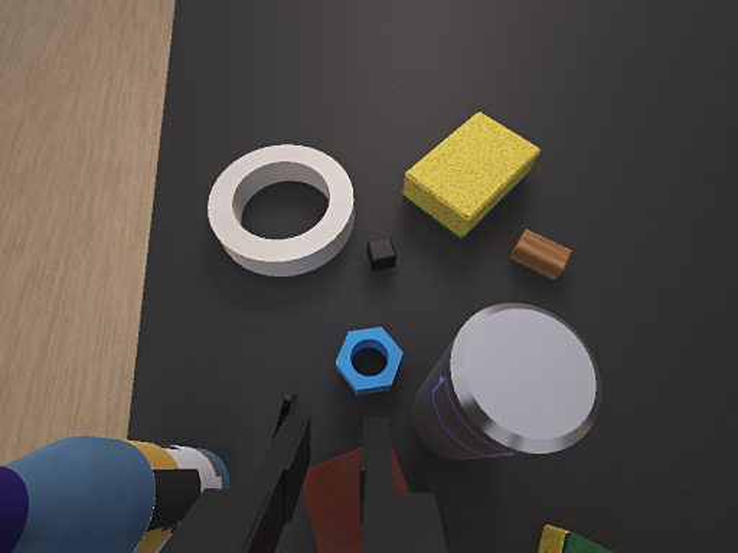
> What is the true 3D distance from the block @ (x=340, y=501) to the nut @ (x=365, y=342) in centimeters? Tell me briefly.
Around 9.7 centimetres, point to point.
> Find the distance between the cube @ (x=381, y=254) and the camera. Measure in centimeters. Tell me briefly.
Looks like 28.6 centimetres.
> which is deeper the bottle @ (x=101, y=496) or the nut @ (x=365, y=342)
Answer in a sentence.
The nut lies farther out.
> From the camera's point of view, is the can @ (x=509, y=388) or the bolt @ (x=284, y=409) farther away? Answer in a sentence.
I'd go with the bolt.
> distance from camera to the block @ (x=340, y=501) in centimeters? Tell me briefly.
Looks like 19.2 centimetres.
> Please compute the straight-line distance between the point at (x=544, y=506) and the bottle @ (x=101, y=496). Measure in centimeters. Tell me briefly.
22.9 centimetres
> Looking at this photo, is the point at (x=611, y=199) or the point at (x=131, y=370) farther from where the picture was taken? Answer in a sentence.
The point at (x=131, y=370) is further away.
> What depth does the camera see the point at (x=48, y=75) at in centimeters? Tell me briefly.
About 165.7 centimetres from the camera.
